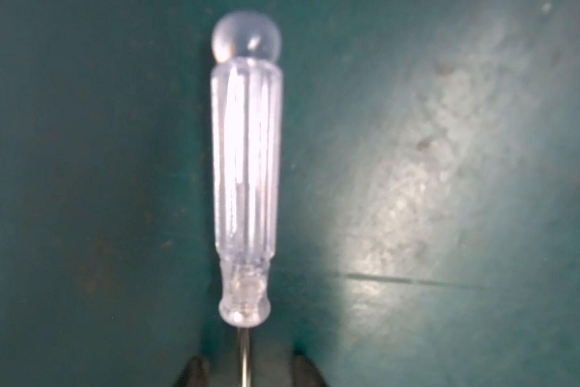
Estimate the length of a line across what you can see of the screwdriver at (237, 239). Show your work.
Real span ≈ 1.8 cm
Opposite edges: (214, 239), (276, 239)
Span in pixels = 276 − 214 = 62 px
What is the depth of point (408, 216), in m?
0.08
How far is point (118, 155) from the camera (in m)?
0.08
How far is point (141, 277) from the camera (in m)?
0.09
